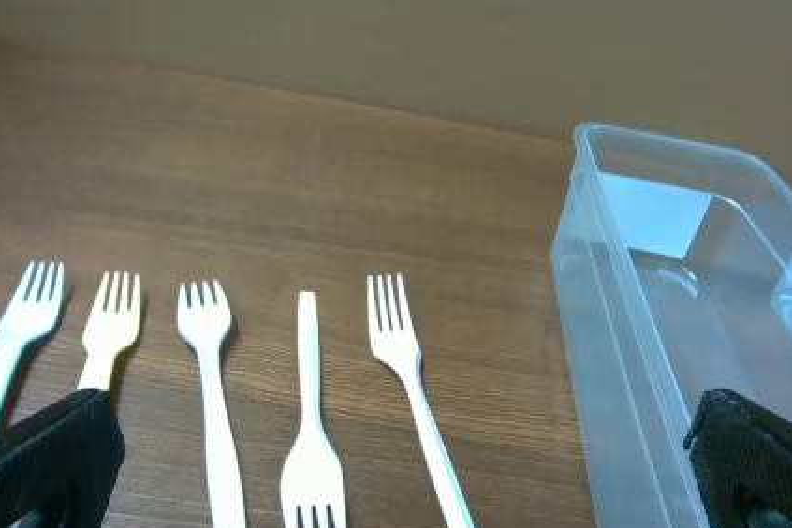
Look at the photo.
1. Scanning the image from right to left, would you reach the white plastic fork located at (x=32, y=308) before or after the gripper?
after
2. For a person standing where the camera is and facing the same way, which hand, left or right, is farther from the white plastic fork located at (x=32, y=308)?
right
